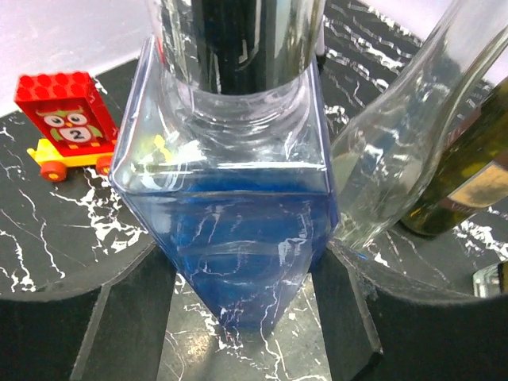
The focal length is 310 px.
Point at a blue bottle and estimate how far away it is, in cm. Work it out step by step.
Location: (221, 171)
Opposite edges: (111, 163), (335, 205)
Span in the image = √((335 - 111)² + (205 - 163)²) = 228 px
Actual span ≈ 5.3 cm
Depth = focal length · actual span / span in the image = 310 · 5.3 / 228 = 7.2 cm
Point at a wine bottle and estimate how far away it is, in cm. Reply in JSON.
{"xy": [470, 180], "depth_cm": 26.9}
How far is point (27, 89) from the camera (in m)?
0.29
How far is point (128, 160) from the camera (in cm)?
6.9
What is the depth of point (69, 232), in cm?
35.3
